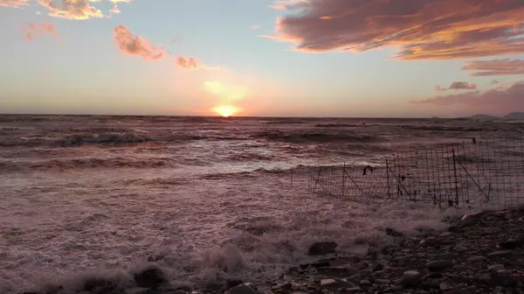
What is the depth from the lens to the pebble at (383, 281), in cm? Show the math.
Edges: (375, 281), (390, 281)
Real span parallel to the image plane: about 19.6 cm
Span in pixels = 390 - 375 = 15 px
Focal length: about 350 px
Depth = focal length * real span / span in pixels = 350 * 19.6 / 15 = 457.3 cm
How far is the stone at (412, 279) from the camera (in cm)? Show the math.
Edges: (402, 278), (420, 278)
Real span parallel to the image plane: about 22.0 cm
Span in pixels = 420 - 402 = 18 px
Depth = focal length * real span / span in pixels = 350 * 22.0 / 18 = 427.8 cm
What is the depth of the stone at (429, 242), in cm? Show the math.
Edges: (419, 241), (442, 241)
Real span parallel to the image plane: about 37.7 cm
Span in pixels = 442 - 419 = 23 px
Depth = focal length * real span / span in pixels = 350 * 37.7 / 23 = 573.7 cm
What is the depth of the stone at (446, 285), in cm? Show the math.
Edges: (438, 286), (453, 286)
Real span parallel to the image plane: about 17.2 cm
Span in pixels = 453 - 438 = 15 px
Depth = focal length * real span / span in pixels = 350 * 17.2 / 15 = 401.3 cm
